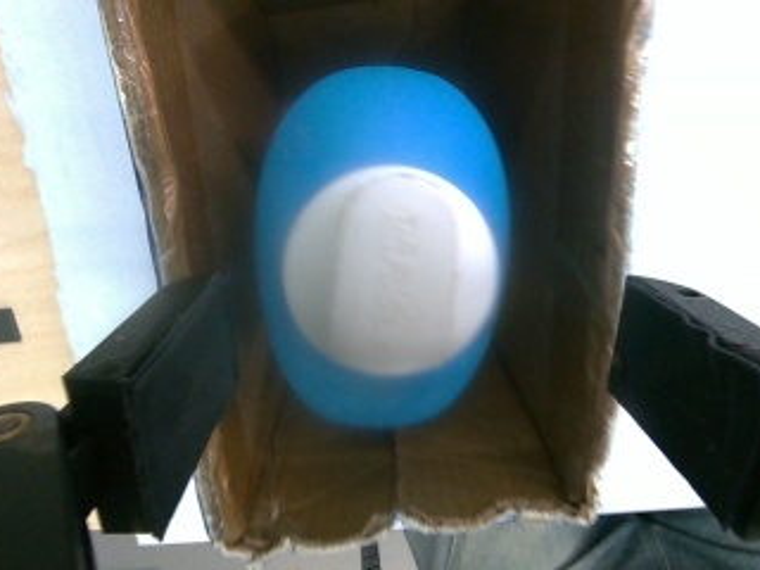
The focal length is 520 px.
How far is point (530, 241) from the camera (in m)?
0.149
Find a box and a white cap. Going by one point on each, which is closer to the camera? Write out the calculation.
Box: at (312, 483), depth: about 14.0 cm
White cap: at (393, 252), depth: about 10.5 cm
Depths: 10.5 < 14.0
Answer: white cap
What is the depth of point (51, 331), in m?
0.313
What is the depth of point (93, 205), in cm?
27.9
